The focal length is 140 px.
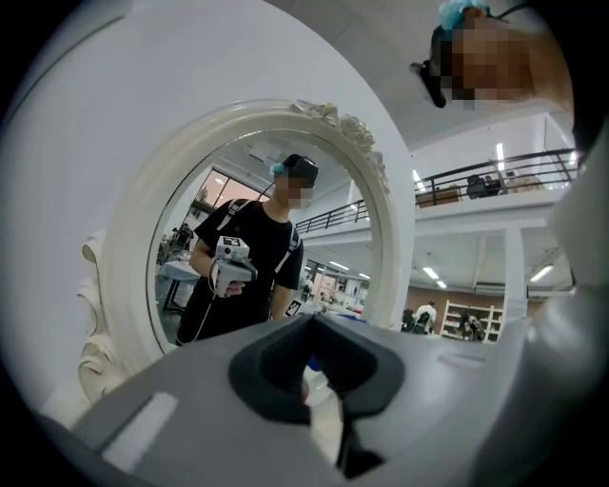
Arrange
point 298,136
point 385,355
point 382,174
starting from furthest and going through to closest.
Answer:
point 382,174 → point 298,136 → point 385,355

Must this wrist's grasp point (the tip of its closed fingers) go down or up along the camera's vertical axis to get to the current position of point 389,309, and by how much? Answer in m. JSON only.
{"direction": "down", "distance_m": 0.120}

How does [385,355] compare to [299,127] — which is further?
[299,127]

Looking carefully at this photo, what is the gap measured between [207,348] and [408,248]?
0.640m

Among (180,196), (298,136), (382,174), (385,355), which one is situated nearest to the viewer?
(385,355)

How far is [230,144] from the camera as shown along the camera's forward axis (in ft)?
0.591

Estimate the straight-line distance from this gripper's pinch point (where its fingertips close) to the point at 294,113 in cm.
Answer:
29.9

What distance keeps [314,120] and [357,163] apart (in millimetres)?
144

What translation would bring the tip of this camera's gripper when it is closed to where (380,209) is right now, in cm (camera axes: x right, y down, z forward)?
(17.7, -14.3, 23.7)

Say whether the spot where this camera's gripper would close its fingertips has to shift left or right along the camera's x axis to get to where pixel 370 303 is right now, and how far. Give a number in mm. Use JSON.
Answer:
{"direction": "right", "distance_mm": 155}

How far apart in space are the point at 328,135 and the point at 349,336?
340mm

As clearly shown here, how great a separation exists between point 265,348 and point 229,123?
25.0 centimetres

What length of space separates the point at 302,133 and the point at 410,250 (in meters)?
0.571

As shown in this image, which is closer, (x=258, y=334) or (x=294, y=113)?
(x=258, y=334)

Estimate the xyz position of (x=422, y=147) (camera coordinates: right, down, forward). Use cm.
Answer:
(294.6, -249.8, 271.5)

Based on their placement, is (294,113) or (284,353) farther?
(294,113)

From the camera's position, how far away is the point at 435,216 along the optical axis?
188.4cm

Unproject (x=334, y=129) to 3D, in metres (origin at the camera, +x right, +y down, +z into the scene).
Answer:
(0.053, -0.237, 0.249)

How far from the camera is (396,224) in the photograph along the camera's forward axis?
1.137 ft

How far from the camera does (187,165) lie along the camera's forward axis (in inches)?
5.48

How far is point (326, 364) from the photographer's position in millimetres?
87

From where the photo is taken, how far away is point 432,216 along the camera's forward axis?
192.7cm

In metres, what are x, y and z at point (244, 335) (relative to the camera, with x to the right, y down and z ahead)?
(-0.037, 0.052, 0.069)

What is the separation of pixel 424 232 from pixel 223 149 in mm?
2836

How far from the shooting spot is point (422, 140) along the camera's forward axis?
257.7 centimetres

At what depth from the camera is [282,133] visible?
0.228 meters

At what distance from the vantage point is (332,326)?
0.087 metres
